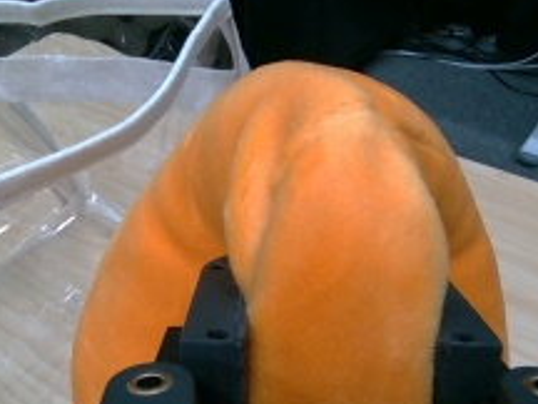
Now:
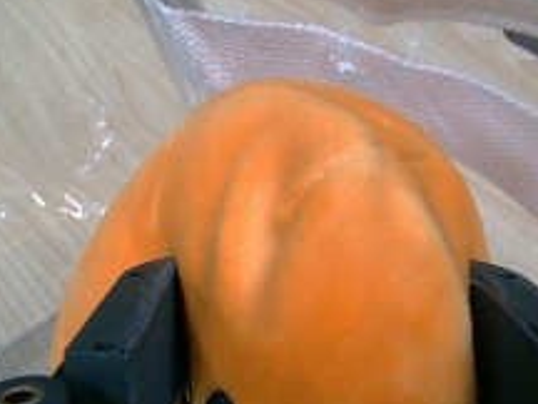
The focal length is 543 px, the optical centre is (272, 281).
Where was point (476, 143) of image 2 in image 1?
[139, 91]
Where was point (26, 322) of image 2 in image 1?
out of view
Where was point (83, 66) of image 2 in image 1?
out of view
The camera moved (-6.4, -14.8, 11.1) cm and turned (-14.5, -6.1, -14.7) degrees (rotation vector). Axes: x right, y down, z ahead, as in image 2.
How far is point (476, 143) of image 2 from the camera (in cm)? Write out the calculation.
Same point in image 1: (139, 91)
Lens distortion: small
Without the rotation = (139, 91) rotated by (14.5, 6.1, 14.7) degrees = (262, -101)
Disparity in y = -101 - 143 = -244 px
Pixels from centre = -101 - 281 = -382 px
Depth = (focal length × move down - pixels from centre × move ahead) / disparity = (543 × (-14.8) - (-382) × 11.1) / (-244) = (-8036.4 - (-4240.2)) / (-244) = -3796.2 / (-244) = 15.6 cm
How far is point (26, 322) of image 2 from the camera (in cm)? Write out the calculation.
Same point in image 1: out of view, so can't triangulate
Depth by eye ≈ 28.5 cm
